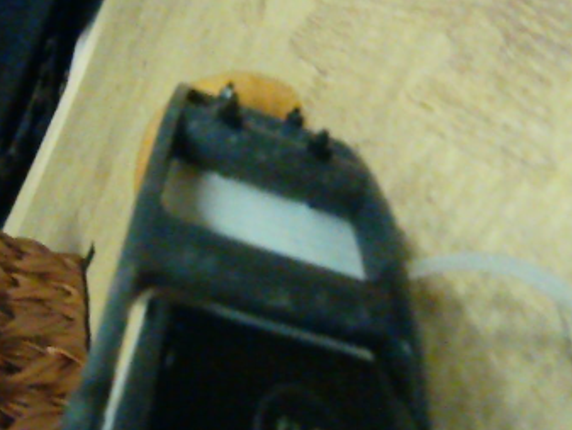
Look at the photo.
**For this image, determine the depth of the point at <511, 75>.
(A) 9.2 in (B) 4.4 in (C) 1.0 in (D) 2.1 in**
B

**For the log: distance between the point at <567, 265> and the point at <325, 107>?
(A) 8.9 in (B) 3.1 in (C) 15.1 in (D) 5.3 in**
B

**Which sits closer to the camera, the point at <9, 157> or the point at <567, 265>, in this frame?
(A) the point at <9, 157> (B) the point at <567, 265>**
B

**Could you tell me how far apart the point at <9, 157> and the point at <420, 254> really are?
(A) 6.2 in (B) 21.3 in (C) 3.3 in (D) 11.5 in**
B

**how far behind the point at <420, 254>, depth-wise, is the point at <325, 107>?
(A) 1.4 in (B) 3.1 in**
A

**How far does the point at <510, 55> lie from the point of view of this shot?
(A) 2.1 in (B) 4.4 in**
B

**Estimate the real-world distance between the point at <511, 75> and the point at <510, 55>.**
0.2 in

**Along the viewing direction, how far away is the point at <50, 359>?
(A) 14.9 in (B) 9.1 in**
B

